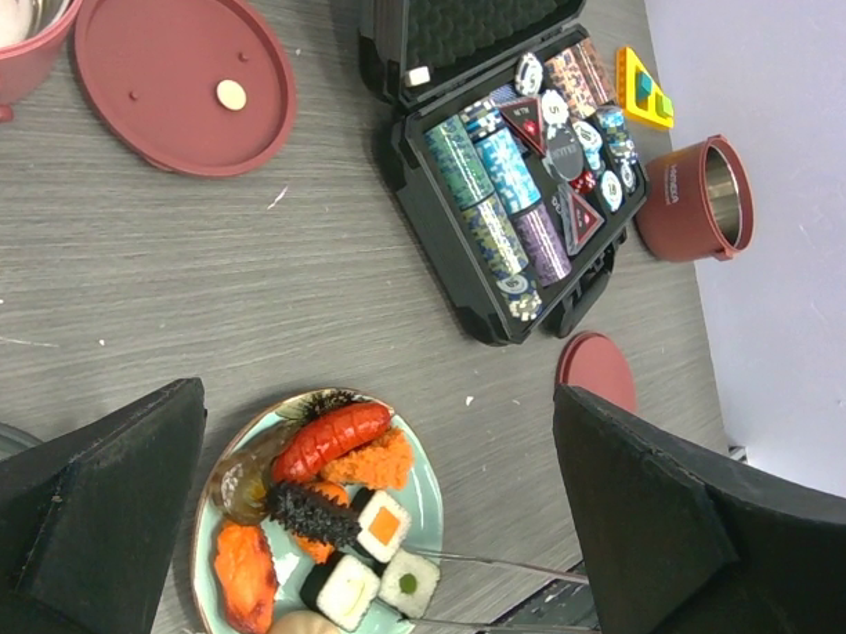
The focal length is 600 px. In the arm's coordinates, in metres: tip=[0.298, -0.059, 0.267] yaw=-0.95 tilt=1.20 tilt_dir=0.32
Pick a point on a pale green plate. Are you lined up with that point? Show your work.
Pale green plate: pixel (422, 500)
Going straight down, the gripper lands at: (110, 426)
Error right in the image ≈ 0.228 m
Error up in the image ≈ -0.050 m
Image right, in the arm's axes = (cos(yaw), sin(yaw)) = (cos(-0.95), sin(-0.95)) = (0.582, -0.813)
Image up, in the arm's axes = (-sin(yaw), cos(yaw)) = (0.813, 0.582)
Move = error right × image right + error up × image up = 0.228 × (0.582, -0.813) + (-0.050) × (0.813, 0.582) = (0.092, -0.214) m
Target = tip + move = (0.298, -0.059) + (0.092, -0.214) = (0.390, -0.273) m
Length of the move = √(0.092² + (-0.214)²) = 0.233 m
Lined up (within 0.02 m)? 0.233 ≥ 0.02, so no
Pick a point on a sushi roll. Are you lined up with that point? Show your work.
Sushi roll: pixel (340, 587)
Going straight down, the gripper lands at: (110, 426)
Error right in the image ≈ 0.146 m
Error up in the image ≈ -0.101 m
Image right, in the arm's axes = (cos(yaw), sin(yaw)) = (cos(-0.95), sin(-0.95)) = (0.582, -0.813)
Image up, in the arm's axes = (-sin(yaw), cos(yaw)) = (0.813, 0.582)
Move = error right × image right + error up × image up = 0.146 × (0.582, -0.813) + (-0.101) × (0.813, 0.582) = (0.003, -0.177) m
Target = tip + move = (0.298, -0.059) + (0.003, -0.177) = (0.301, -0.236) m
Length of the move = √(0.003² + (-0.177)²) = 0.177 m
Lined up (within 0.02 m)? 0.177 ≥ 0.02, so no
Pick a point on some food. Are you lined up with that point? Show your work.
Food: pixel (376, 466)
Going straight down, the gripper lands at: (110, 426)
Error right in the image ≈ 0.167 m
Error up in the image ≈ -0.022 m
Image right, in the arm's axes = (cos(yaw), sin(yaw)) = (cos(-0.95), sin(-0.95)) = (0.582, -0.813)
Image up, in the arm's axes = (-sin(yaw), cos(yaw)) = (0.813, 0.582)
Move = error right × image right + error up × image up = 0.167 × (0.582, -0.813) + (-0.022) × (0.813, 0.582) = (0.079, -0.149) m
Target = tip + move = (0.298, -0.059) + (0.079, -0.149) = (0.377, -0.208) m
Length of the move = √(0.079² + (-0.149)²) = 0.169 m
Lined up (within 0.02 m)? 0.169 ≥ 0.02, so no
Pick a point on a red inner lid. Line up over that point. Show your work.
Red inner lid: pixel (169, 37)
Going straight down, the gripper lands at: (110, 426)
Error right in the image ≈ 0.007 m
Error up in the image ≈ 0.253 m
Image right, in the arm's axes = (cos(yaw), sin(yaw)) = (cos(-0.95), sin(-0.95)) = (0.582, -0.813)
Image up, in the arm's axes = (-sin(yaw), cos(yaw)) = (0.813, 0.582)
Move = error right × image right + error up × image up = 0.007 × (0.582, -0.813) + 0.253 × (0.813, 0.582) = (0.210, 0.142) m
Target = tip + move = (0.298, -0.059) + (0.210, 0.142) = (0.508, 0.083) m
Length of the move = √(0.210² + 0.142²) = 0.254 m
Lined up before moving (within 0.02 m)? 0.254 ≥ 0.02, so no
